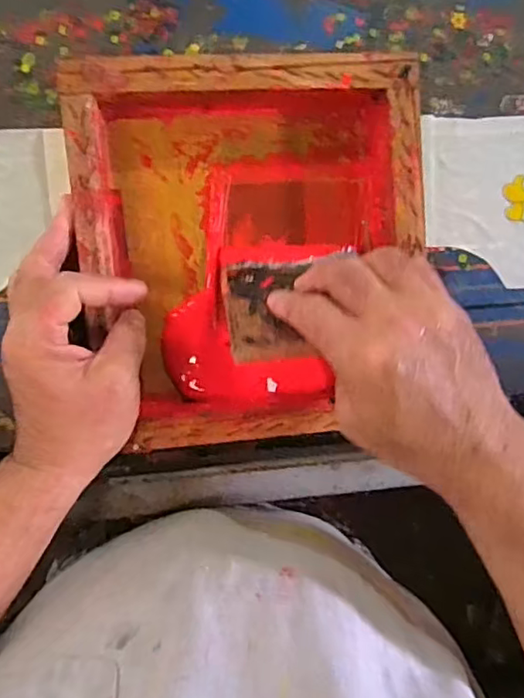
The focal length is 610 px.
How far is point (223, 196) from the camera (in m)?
0.400
